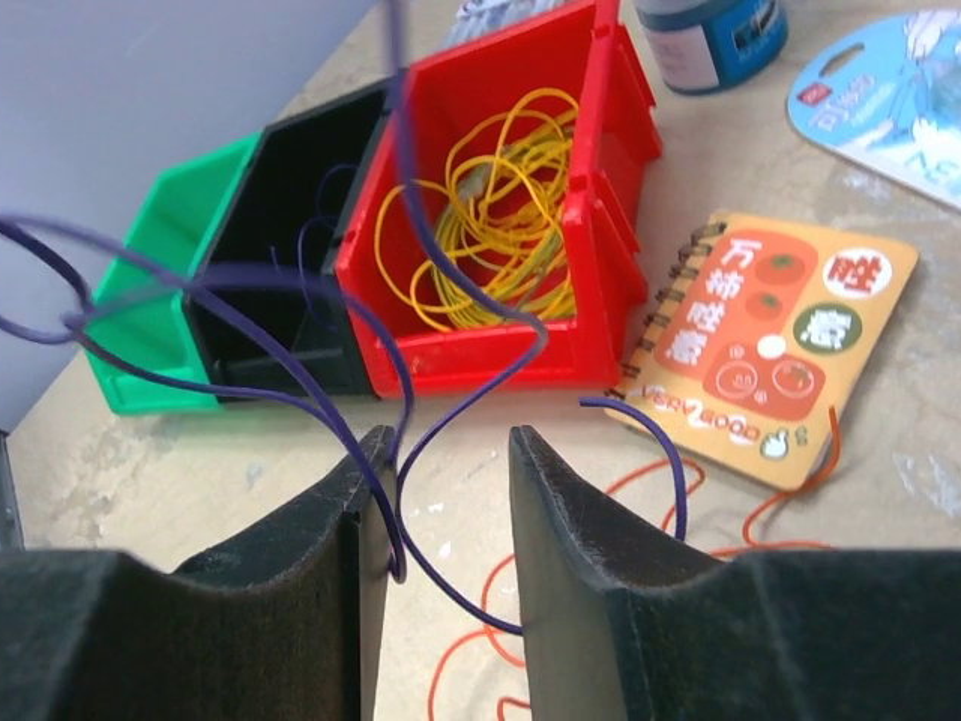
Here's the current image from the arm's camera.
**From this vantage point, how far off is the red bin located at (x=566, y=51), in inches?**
12.4

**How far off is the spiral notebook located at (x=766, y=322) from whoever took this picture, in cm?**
24.7

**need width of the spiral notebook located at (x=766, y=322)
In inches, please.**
3.1

